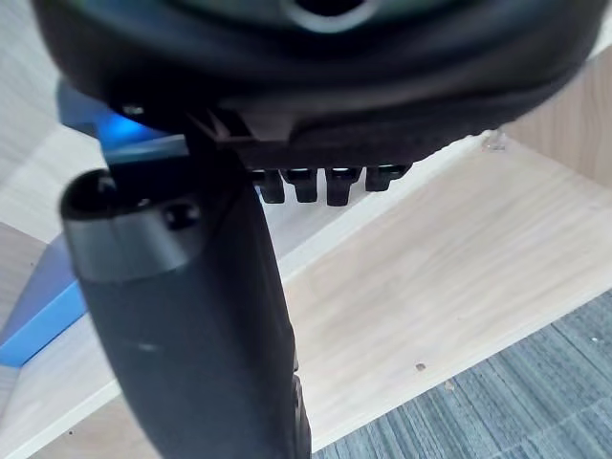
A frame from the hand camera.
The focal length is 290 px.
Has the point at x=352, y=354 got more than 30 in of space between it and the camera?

nope

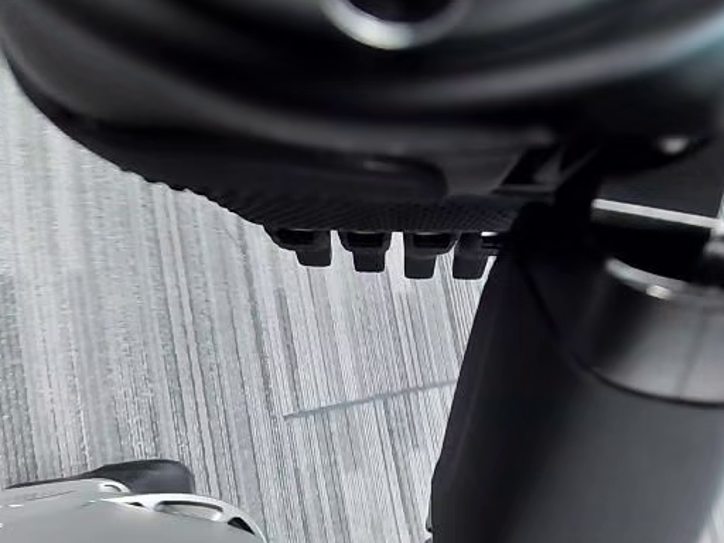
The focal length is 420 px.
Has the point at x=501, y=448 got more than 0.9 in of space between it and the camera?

yep

